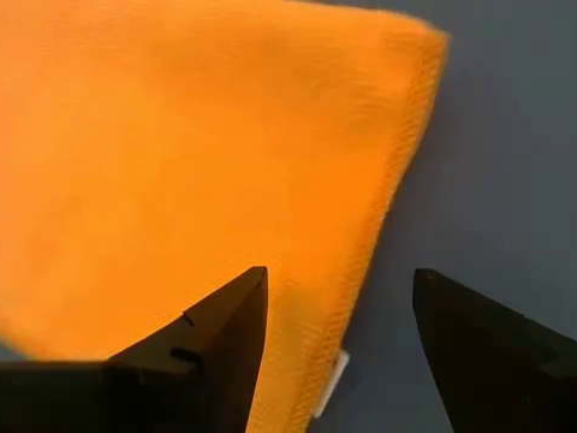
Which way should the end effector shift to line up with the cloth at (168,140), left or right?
Left
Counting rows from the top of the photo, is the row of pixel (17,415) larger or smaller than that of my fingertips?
Larger
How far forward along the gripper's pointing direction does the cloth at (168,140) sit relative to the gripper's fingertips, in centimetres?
5.7 centimetres
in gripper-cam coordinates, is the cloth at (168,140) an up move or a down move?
Up
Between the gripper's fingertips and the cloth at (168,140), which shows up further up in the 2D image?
The cloth at (168,140)
